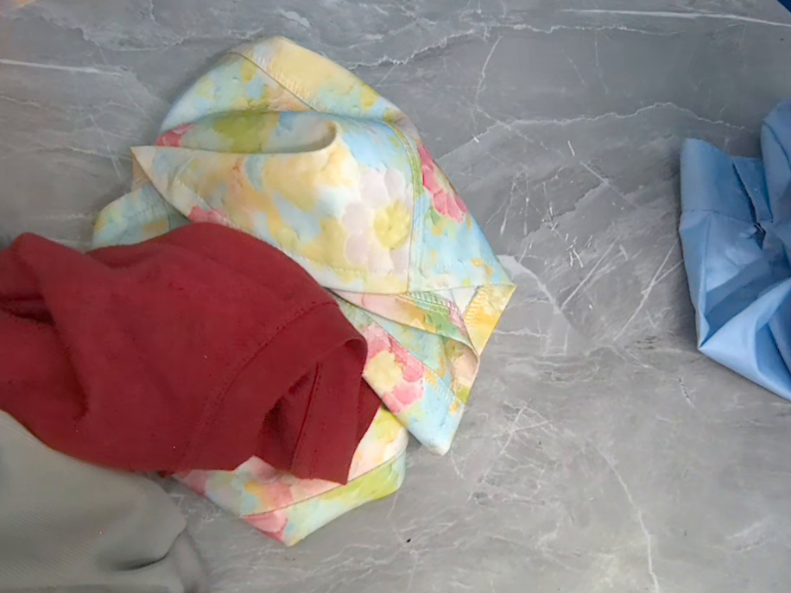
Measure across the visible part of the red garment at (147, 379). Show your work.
Physical size ≈ 8.5 cm
Endpoints: (142, 471), (155, 238)
Apparent size = √((155 − 142)² + (471 − 238)²) = 233 px
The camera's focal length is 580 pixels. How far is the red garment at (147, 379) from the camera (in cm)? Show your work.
Depth = focal length × physical size ÷ apparent size = 580 × 8.5 ÷ 233 = 21.2 cm
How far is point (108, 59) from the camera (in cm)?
38.4
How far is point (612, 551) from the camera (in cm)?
32.8
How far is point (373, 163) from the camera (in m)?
0.271
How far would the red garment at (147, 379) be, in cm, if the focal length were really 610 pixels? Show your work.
Depth = focal length × physical size ÷ apparent size = 610 × 8.5 ÷ 233 = 22.3 cm
